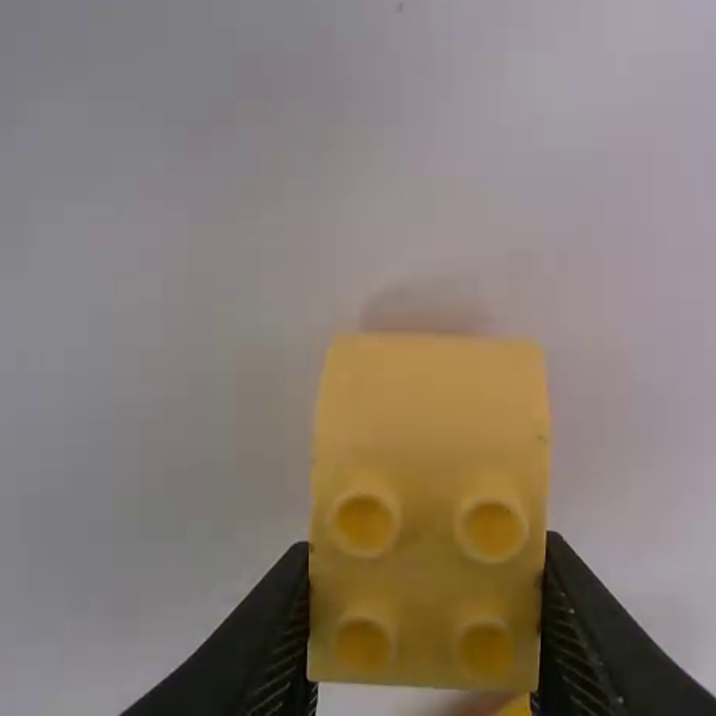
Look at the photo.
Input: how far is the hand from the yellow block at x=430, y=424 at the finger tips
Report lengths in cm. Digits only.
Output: 2.9
